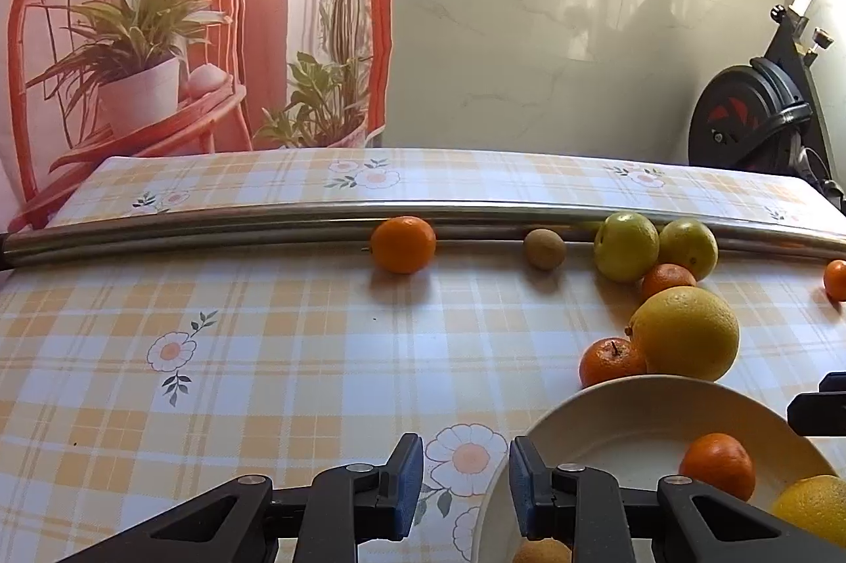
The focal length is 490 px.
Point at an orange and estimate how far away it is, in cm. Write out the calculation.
Pixel: (402, 244)
Edges: (369, 245), (435, 245)
Size in pixels = 435 - 369 = 66 px
Actual size ≈ 4.1 cm
Distance from the camera = focal length · actual size / size in pixels = 490 · 4.1 / 66 = 30.4 cm
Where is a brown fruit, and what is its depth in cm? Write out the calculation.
Pixel: (543, 248)
Edges: (522, 244), (566, 255)
Size in pixels = √((566 - 522)² + (255 - 244)²) = 45 px
Actual size ≈ 3.0 cm
Distance from the camera = focal length · actual size / size in pixels = 490 · 3.0 / 45 = 32.7 cm
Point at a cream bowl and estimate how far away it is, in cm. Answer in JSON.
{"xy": [611, 404], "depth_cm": 22.4}
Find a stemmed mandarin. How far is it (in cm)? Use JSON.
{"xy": [611, 359], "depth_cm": 23.9}
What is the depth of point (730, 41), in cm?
124.3
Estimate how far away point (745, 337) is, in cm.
30.1
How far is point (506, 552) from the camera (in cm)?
17.4
